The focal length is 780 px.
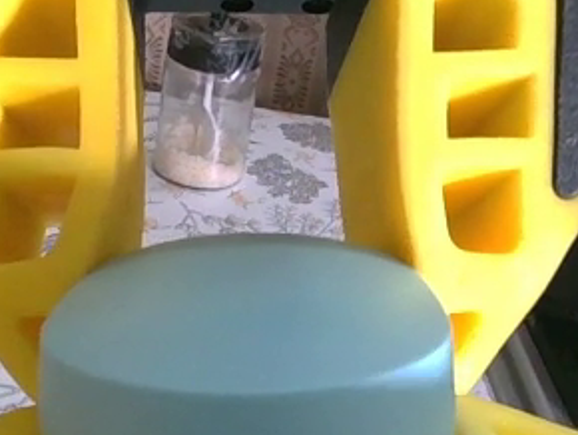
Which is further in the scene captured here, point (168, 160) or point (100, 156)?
point (168, 160)

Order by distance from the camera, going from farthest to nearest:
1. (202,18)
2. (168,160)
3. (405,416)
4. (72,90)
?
(168,160) → (202,18) → (72,90) → (405,416)

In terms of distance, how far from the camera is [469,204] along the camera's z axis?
4.08 inches

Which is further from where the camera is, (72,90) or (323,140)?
(323,140)

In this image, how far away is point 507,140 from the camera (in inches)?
3.77

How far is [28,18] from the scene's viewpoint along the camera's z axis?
92 millimetres

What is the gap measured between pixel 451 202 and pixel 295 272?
30 millimetres

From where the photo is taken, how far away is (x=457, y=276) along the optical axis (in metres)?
0.096

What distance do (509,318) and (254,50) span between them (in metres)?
0.423

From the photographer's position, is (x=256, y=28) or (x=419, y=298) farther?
(x=256, y=28)

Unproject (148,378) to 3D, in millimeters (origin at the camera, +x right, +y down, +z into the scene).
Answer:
(-11, 12, 61)

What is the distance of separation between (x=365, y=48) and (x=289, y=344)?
0.055 metres

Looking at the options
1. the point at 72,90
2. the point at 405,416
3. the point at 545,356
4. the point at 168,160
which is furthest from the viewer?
the point at 168,160

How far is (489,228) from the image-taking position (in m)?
0.102

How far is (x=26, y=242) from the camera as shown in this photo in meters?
0.099

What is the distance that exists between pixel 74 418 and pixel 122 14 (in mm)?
51

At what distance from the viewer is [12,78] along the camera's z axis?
0.087 metres

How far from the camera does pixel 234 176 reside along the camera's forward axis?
54.5 cm

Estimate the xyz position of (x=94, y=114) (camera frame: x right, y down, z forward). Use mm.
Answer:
(-23, -12, 90)

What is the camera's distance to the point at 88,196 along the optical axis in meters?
0.091

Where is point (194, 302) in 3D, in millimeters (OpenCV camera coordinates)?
(-9, 8, 73)

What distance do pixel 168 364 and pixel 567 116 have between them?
0.060m
